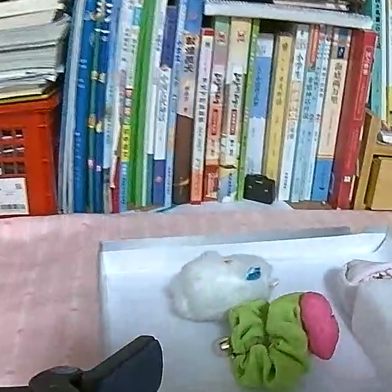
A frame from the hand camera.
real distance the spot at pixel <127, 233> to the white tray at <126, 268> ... 8 cm
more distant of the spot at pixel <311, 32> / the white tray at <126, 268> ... the spot at pixel <311, 32>
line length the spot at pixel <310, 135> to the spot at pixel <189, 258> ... 25 cm
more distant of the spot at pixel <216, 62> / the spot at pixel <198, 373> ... the spot at pixel <216, 62>
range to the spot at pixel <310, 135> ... 60 cm
